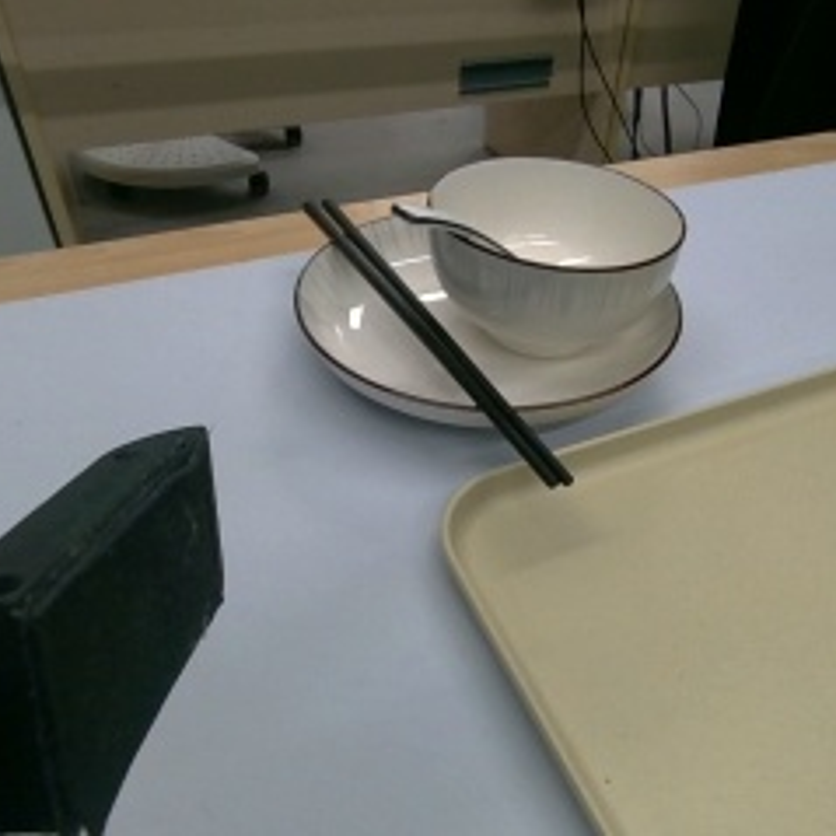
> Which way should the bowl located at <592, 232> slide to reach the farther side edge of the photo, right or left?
left
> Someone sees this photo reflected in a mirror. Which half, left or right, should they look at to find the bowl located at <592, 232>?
left
